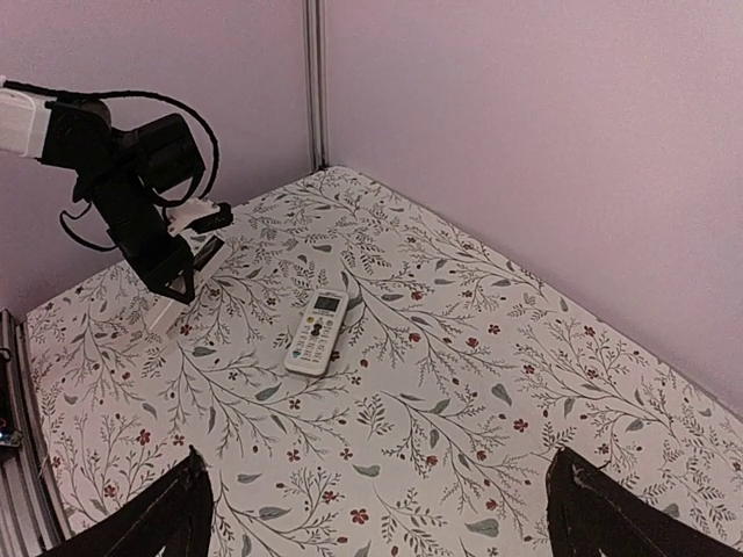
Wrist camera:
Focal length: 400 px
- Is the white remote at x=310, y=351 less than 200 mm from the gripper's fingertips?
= No
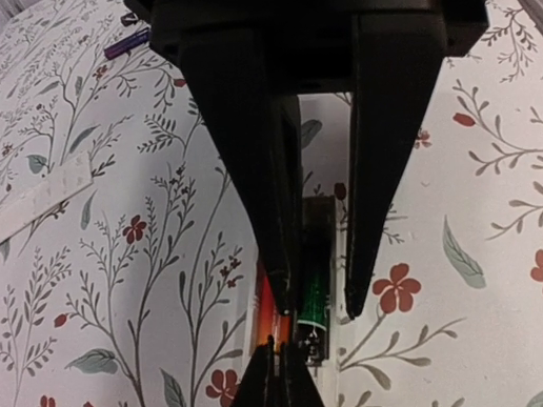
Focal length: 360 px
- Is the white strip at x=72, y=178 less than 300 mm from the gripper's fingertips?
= Yes
